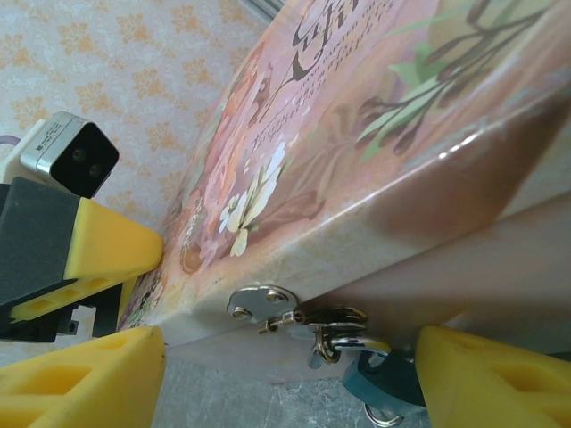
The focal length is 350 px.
Prompt: Please report the distance between the lens and the small round silvery hasp plate seen at <262, 302>. Use m.
Response: 0.080

Prompt: Quick one: depth of the surface at <159, 279>, in m?
Response: 0.140

Prompt: What's the distance from my viewpoint to the tiny blue-teal padlock seen at <382, 379>, in m?
Response: 0.107

Prompt: The surface at <321, 97> vs the surface at <352, 143>, which is nearer the lens?
Response: surface at <352, 143>

Prompt: How far is the surface at <321, 97> to the tiny blue-teal padlock seen at <382, 379>, in m?
Response: 0.085

Prompt: How far would I have to move to get from the surface at <159, 279> to the small round silvery hasp plate seen at <262, 302> in a straight line, in m?
Response: 0.076

